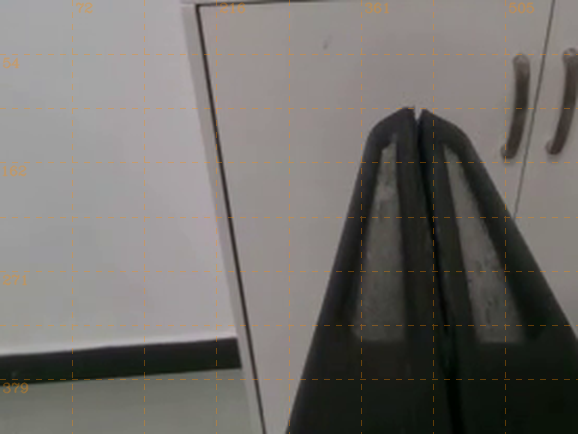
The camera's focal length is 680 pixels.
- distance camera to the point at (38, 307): 1155 mm
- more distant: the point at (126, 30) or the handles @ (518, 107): the point at (126, 30)
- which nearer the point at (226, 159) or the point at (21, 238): the point at (226, 159)
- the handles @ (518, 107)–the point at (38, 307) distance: 875 mm
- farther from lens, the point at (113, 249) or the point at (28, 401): the point at (28, 401)
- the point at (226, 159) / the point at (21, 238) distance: 592 mm
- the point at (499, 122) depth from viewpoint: 574 mm
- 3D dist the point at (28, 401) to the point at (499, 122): 993 mm
